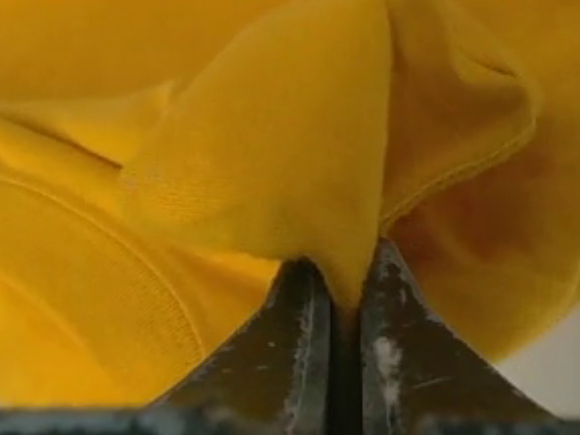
### From the spot at pixel x=508, y=107, how far is the spot at pixel x=496, y=399? Report lengths in centimetres. Just the number.
9.4

### I want to know how far the spot at pixel x=367, y=405 is from the spot at pixel x=431, y=37. Report lengths in centimetres. Just the number.
9.1

### The spot at pixel x=266, y=170 is less than 20 cm from camera, true?
yes

